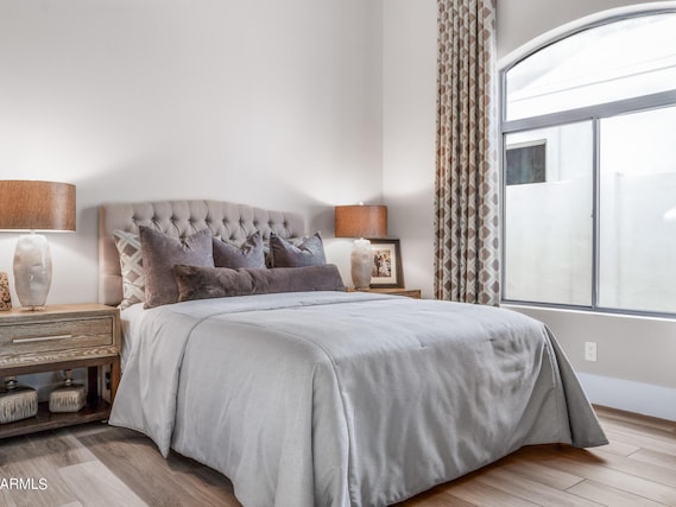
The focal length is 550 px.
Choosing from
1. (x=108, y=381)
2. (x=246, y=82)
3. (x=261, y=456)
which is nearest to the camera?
(x=261, y=456)

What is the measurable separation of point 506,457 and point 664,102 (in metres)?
2.34

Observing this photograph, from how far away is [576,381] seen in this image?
8.53 feet

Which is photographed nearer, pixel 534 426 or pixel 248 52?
pixel 534 426

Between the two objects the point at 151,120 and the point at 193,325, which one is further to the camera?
the point at 151,120

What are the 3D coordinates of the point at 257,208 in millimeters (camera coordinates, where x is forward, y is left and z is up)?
(4118, 605, 338)

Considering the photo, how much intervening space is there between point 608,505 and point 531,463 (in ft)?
1.40

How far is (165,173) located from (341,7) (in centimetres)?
223

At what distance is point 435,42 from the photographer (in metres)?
4.50

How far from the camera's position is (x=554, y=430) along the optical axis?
2.58 metres

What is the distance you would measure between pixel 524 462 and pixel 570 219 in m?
1.95

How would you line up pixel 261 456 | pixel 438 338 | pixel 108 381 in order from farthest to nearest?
pixel 108 381
pixel 438 338
pixel 261 456

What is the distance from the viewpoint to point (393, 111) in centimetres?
491

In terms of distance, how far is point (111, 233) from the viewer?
3.34 metres

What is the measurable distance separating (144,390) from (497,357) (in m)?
1.65

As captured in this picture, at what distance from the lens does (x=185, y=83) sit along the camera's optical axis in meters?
3.80

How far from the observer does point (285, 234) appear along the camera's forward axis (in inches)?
166

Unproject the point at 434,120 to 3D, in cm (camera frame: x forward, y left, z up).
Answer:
(453, -79, 110)

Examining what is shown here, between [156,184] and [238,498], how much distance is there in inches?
92.5

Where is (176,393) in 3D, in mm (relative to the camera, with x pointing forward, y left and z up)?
(2394, 703, -610)

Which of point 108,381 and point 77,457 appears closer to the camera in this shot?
point 77,457

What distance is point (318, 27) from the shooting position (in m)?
4.58

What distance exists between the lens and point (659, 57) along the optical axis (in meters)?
3.38
